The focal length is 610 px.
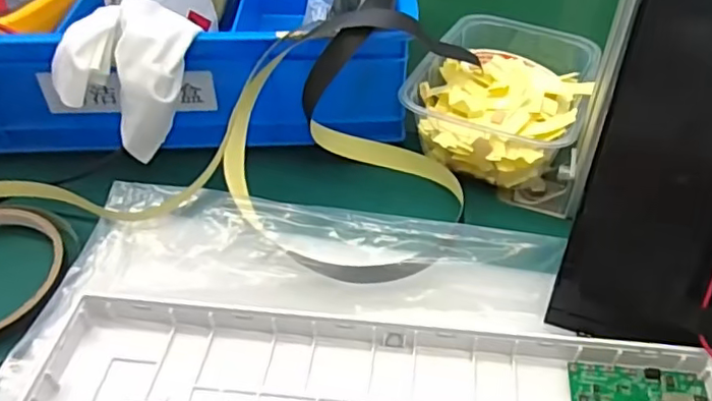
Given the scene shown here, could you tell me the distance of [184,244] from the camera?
0.343 meters

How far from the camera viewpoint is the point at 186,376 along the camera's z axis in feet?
0.999

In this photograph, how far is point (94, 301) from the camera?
0.319 m

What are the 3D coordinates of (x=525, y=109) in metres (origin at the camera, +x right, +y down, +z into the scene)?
(0.111, -0.059, 0.385)

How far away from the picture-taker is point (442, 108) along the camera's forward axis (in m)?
0.402

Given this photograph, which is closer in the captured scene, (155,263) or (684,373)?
(684,373)

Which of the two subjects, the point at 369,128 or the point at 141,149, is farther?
the point at 369,128

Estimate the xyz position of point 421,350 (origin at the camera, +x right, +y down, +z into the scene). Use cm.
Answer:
(3.3, 7.3, 30.7)

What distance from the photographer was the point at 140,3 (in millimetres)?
352

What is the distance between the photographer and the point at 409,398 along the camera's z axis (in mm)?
292

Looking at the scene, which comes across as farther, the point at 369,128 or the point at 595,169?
the point at 369,128

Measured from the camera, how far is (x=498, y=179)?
0.384 meters

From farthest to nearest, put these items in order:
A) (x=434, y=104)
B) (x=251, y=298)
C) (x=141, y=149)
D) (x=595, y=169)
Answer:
(x=434, y=104), (x=141, y=149), (x=251, y=298), (x=595, y=169)

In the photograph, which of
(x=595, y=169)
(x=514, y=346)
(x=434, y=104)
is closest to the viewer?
(x=595, y=169)

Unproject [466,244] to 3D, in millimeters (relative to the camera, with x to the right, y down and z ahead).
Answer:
(60, 23, 327)

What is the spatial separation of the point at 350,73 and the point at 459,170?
93mm

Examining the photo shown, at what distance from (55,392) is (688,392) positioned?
290 millimetres

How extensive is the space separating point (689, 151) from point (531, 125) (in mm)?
145

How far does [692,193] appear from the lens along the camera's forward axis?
25.1 centimetres

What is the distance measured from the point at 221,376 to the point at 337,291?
69 millimetres

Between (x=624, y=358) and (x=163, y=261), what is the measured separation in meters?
0.238

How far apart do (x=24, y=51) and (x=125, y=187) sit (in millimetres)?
101

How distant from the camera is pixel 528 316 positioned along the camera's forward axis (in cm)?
31.8
